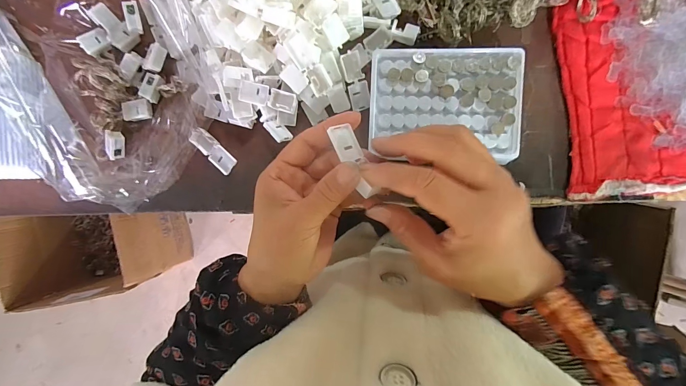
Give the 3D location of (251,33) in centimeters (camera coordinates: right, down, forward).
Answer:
(-8.0, -13.8, 28.0)

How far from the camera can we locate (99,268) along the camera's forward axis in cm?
108.5

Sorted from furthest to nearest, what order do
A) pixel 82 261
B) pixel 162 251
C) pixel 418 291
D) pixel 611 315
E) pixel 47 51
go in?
pixel 82 261 → pixel 162 251 → pixel 47 51 → pixel 418 291 → pixel 611 315

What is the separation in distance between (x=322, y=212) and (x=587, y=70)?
280 mm

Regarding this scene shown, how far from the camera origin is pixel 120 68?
32.7 cm

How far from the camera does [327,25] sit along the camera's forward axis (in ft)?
0.938

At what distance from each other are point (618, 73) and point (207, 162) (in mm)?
397

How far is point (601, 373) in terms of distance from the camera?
22.0cm

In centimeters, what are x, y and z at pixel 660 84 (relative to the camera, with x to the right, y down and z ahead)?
(28.2, -9.7, 30.0)

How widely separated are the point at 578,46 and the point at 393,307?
28.8 centimetres

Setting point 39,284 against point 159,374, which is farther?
point 39,284

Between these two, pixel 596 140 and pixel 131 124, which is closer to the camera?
pixel 596 140

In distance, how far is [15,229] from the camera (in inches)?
35.13

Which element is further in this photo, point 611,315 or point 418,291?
point 418,291

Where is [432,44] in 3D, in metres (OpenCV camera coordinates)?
(0.086, -0.143, 0.319)

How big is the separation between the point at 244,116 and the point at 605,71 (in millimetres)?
339

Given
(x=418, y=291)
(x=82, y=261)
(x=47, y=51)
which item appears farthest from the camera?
(x=82, y=261)

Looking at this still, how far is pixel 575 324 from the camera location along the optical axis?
0.214 meters

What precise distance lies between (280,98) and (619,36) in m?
0.315

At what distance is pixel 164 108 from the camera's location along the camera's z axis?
343mm

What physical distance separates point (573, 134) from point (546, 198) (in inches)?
2.53

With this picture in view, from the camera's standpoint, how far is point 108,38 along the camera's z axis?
1.047 feet

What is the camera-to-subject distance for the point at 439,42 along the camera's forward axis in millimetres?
317
